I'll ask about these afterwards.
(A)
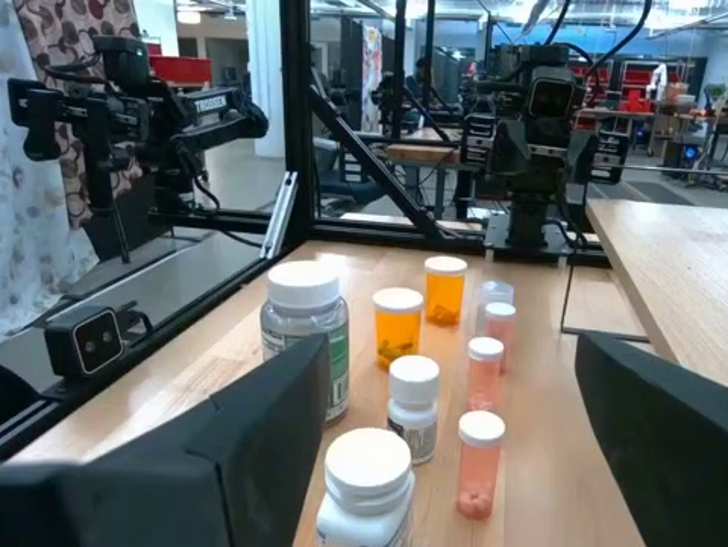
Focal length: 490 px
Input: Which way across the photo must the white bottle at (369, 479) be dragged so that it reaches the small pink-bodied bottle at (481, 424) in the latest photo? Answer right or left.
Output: right
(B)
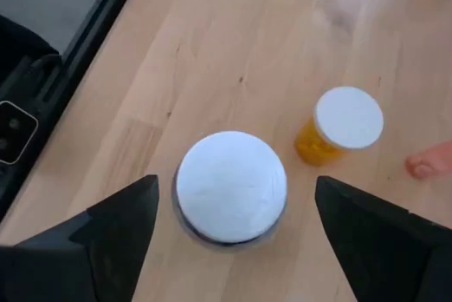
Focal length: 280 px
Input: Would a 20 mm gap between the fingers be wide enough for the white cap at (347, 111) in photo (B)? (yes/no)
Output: no
